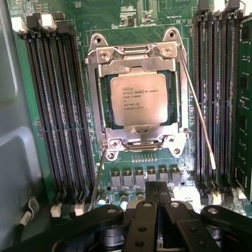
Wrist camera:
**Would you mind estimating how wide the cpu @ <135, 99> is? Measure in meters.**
0.044 m

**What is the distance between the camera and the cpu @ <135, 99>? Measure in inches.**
6.7 in

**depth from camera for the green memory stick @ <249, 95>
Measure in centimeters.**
15.2 cm

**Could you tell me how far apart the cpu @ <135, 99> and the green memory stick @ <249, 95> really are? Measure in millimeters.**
81 mm

